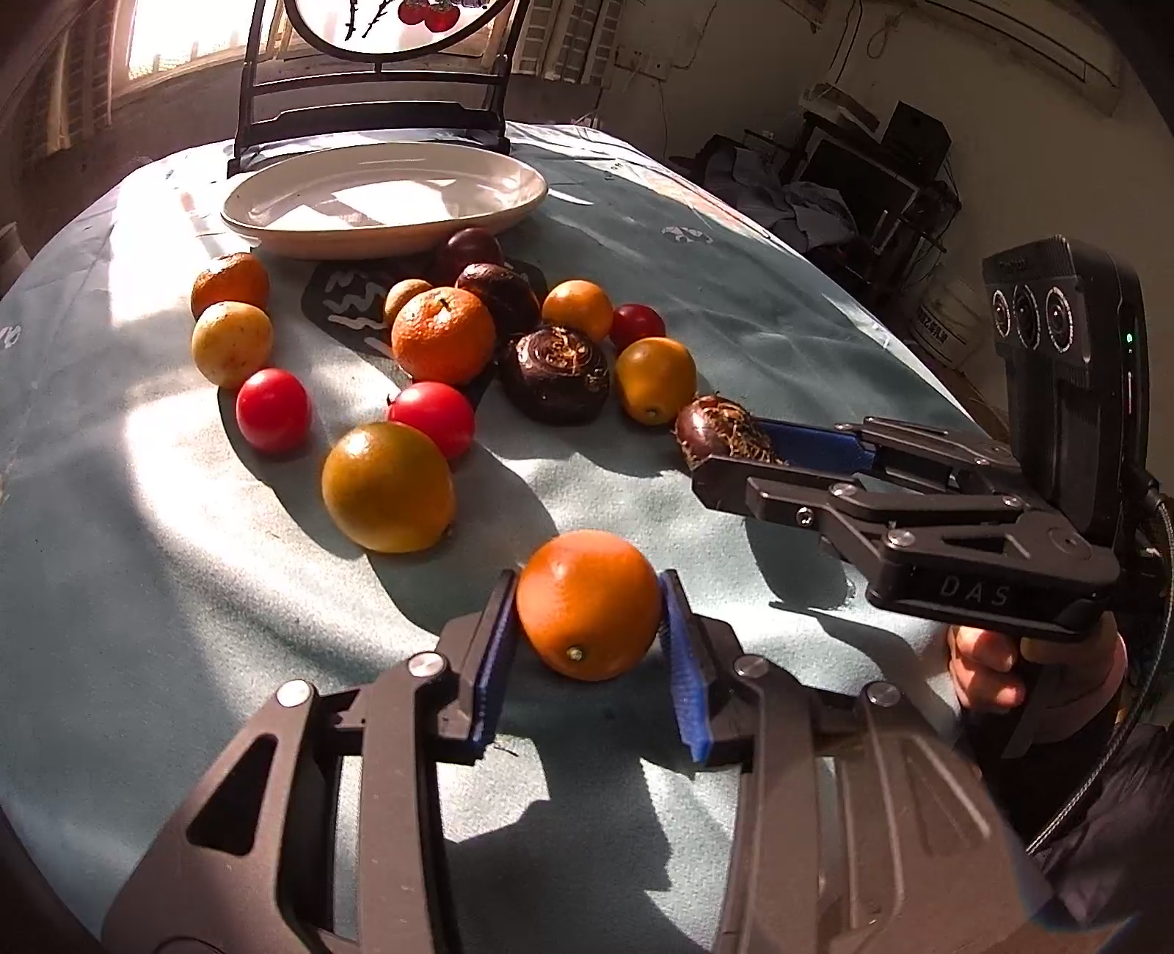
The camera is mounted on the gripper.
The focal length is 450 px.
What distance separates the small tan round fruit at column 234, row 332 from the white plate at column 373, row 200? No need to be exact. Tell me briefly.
Just about 22 centimetres.
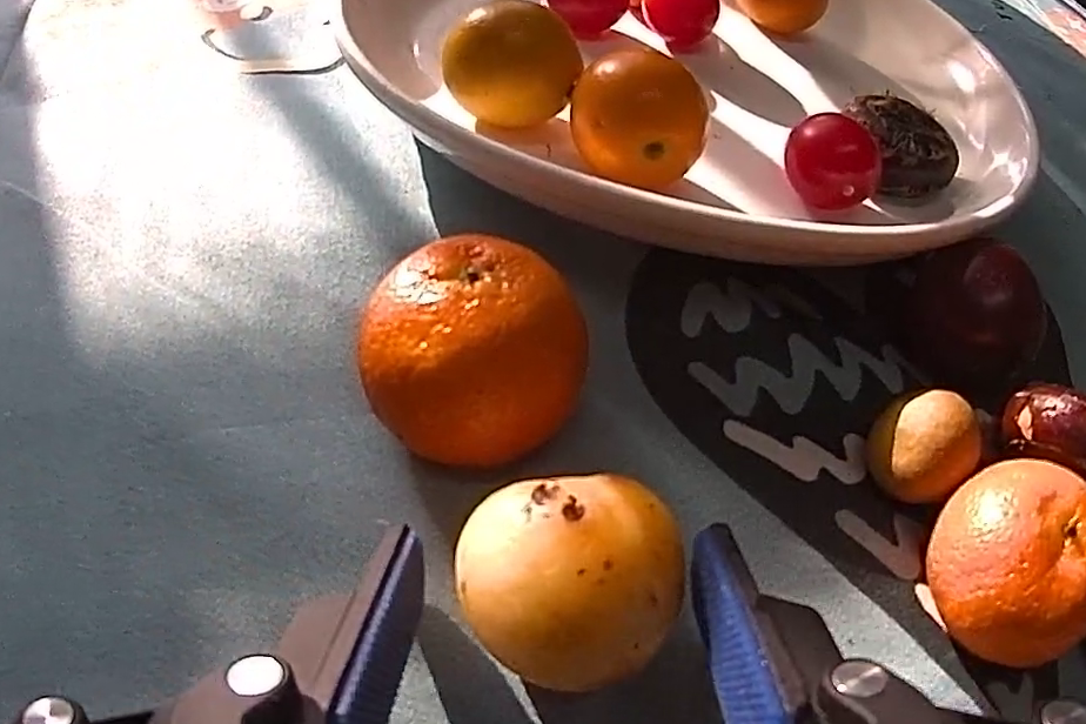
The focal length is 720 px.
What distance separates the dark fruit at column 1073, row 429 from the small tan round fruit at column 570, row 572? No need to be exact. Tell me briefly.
Just about 12 centimetres.
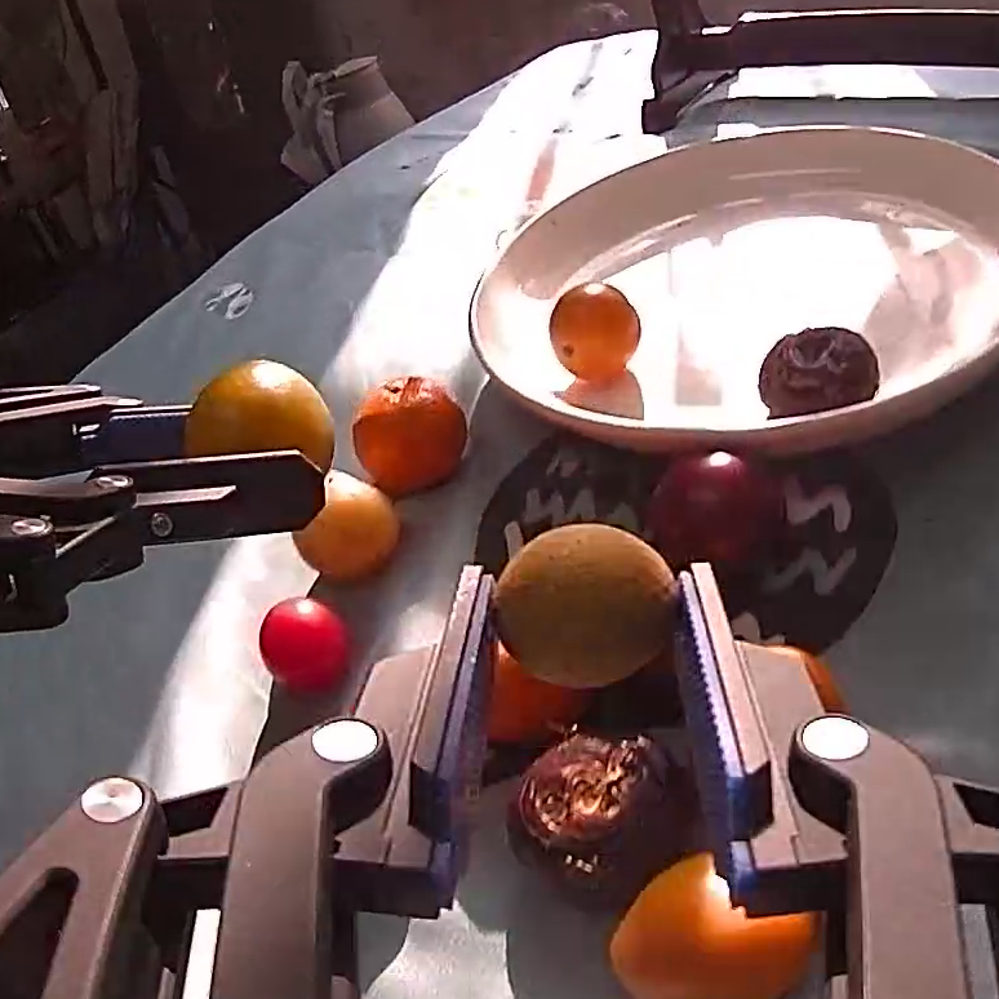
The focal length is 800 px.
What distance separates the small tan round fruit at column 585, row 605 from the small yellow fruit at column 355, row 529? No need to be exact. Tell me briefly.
Just about 18 centimetres.
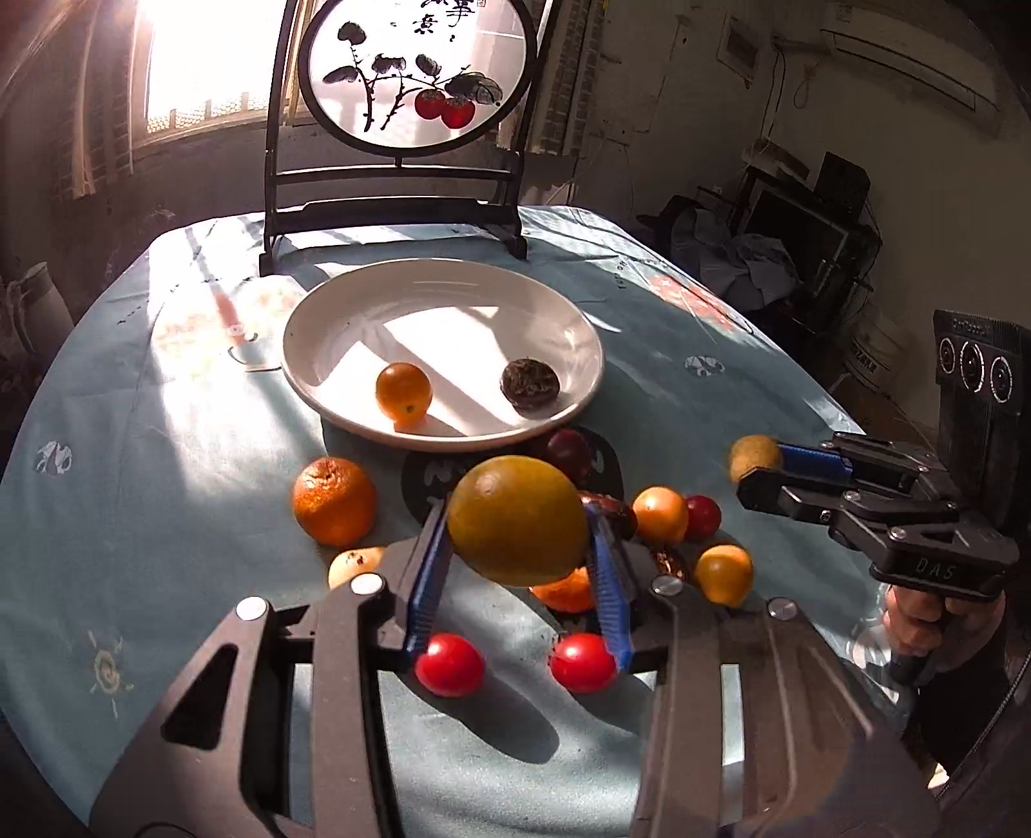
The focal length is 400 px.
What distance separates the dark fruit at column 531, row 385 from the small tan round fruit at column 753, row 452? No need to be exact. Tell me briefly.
Just about 16 centimetres.
